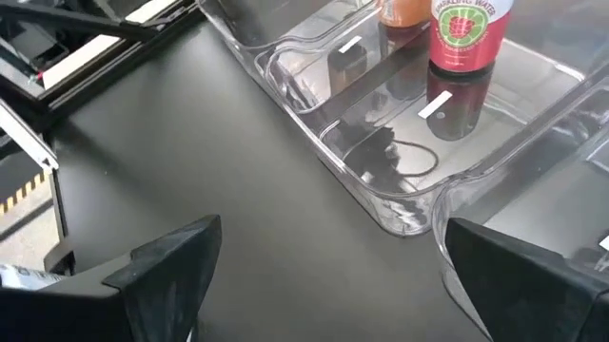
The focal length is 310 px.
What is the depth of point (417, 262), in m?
0.244
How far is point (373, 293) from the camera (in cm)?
24.2
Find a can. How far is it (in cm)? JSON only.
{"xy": [468, 20], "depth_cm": 25.6}
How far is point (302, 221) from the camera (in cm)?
29.0
